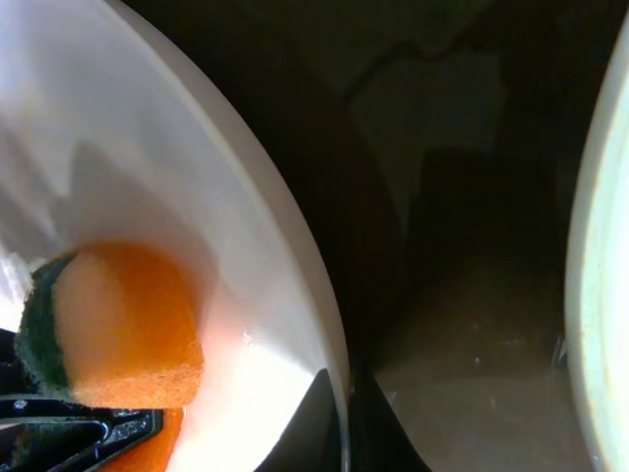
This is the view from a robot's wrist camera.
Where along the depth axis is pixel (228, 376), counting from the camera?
Approximately 0.123 meters.

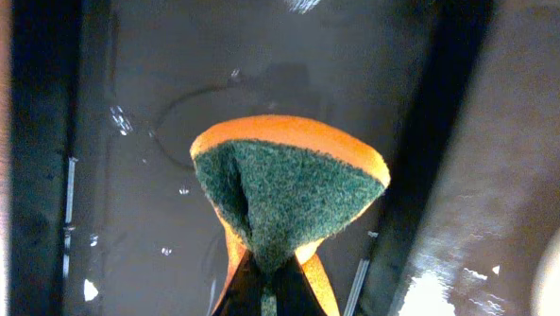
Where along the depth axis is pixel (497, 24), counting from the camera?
Approximately 0.162 meters.

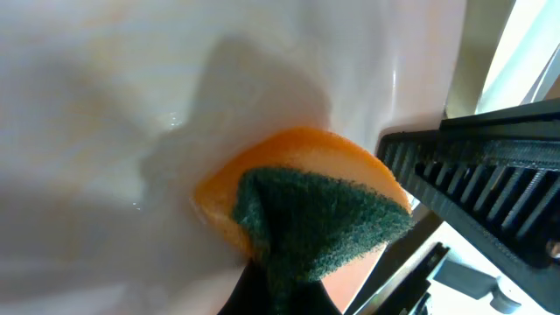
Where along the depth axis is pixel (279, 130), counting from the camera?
Approximately 0.077 meters.

